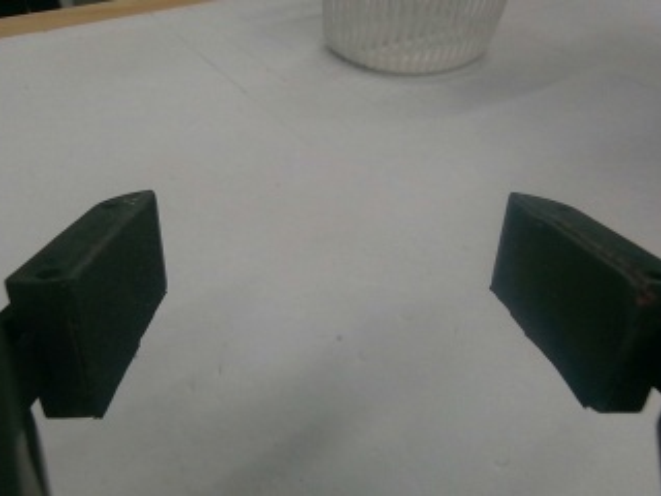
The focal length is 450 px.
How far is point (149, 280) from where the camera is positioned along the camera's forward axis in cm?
9.7

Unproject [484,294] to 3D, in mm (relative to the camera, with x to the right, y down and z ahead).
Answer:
(59, 18, 174)

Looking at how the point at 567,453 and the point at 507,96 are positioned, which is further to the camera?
the point at 507,96

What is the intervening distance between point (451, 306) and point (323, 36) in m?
0.23

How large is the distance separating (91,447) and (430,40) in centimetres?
27.5

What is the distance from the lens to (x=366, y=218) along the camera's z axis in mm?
199

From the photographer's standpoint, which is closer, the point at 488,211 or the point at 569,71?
the point at 488,211

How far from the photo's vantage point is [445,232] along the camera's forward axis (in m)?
0.20

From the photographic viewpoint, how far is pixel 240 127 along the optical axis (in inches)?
9.51

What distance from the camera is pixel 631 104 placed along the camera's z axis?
0.973 feet

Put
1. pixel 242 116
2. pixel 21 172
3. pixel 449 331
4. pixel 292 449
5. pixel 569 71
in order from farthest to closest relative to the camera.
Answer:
pixel 569 71, pixel 242 116, pixel 21 172, pixel 449 331, pixel 292 449

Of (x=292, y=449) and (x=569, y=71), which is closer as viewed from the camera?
(x=292, y=449)

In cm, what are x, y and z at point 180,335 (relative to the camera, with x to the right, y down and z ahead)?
(-5.1, 3.0, 14.8)

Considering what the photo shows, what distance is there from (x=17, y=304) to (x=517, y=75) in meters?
0.33

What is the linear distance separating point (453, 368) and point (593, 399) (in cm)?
7.3

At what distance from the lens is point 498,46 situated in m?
0.35

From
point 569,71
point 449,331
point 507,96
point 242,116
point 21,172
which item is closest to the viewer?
point 449,331

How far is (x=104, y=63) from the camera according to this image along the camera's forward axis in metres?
0.28

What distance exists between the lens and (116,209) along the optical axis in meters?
0.09

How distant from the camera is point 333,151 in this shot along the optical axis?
23.2 centimetres

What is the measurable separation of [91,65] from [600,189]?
0.31 metres

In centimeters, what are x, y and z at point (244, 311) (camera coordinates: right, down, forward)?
(-3.1, 2.2, 15.8)

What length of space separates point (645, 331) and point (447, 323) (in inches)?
3.63
